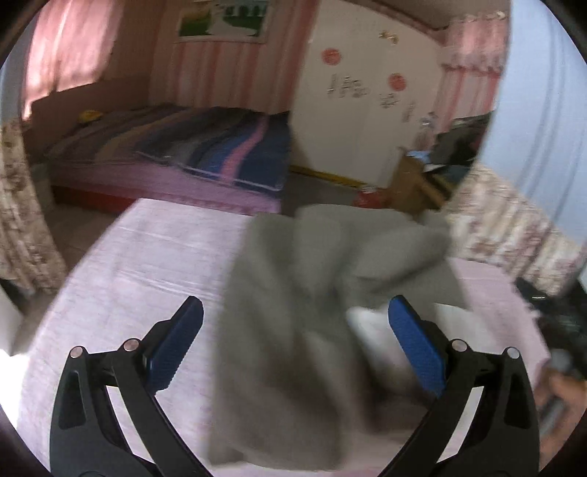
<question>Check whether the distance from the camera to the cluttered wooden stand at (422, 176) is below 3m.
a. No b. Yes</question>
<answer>b.</answer>
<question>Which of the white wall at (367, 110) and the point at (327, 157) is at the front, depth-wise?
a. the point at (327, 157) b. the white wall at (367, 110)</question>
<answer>b.</answer>
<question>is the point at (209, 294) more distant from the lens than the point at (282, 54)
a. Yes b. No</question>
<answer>b.</answer>
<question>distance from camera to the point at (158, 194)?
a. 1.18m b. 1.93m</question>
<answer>a.</answer>
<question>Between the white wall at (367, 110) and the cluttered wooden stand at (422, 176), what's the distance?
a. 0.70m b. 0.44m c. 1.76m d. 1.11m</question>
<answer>d.</answer>
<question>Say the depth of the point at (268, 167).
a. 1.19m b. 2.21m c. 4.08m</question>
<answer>a.</answer>
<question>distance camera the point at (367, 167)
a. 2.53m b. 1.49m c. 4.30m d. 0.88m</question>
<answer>a.</answer>
